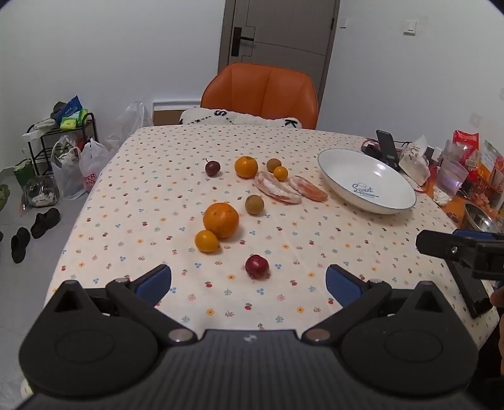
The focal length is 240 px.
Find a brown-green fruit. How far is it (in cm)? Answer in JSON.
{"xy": [254, 204], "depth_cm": 31.8}
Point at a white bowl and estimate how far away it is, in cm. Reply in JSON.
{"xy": [366, 183], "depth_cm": 43.8}
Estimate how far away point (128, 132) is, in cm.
144.8
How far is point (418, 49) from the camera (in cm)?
75.3
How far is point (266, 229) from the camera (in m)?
0.309
